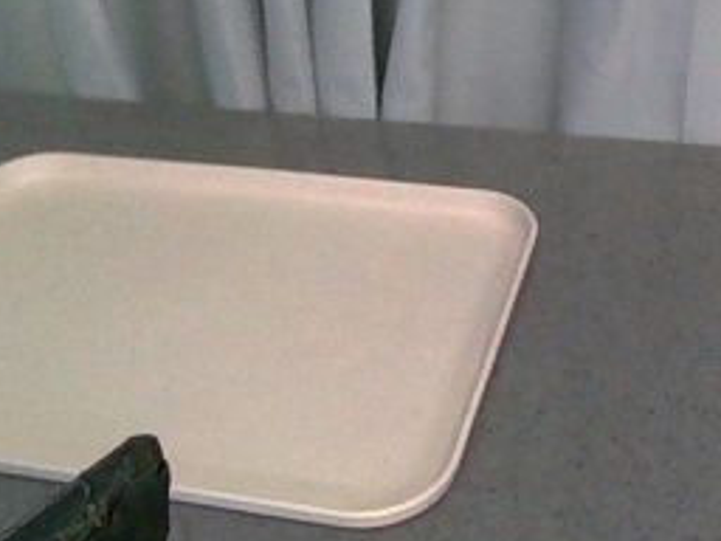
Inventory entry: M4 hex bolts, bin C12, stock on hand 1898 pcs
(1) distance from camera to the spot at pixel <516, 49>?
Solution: The spot at pixel <516, 49> is at a depth of 66 cm.
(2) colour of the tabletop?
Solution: dark grey
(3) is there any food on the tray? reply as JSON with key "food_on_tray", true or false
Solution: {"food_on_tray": false}
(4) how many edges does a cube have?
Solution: A cube has 12 edges.
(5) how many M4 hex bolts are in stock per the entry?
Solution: There are 1898 pcs of M4 hex bolts in stock.
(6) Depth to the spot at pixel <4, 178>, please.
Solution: The photo places the spot at pixel <4, 178> at a depth of 67 cm.
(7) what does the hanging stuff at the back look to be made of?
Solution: fabric
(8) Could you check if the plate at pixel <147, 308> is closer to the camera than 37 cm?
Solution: no
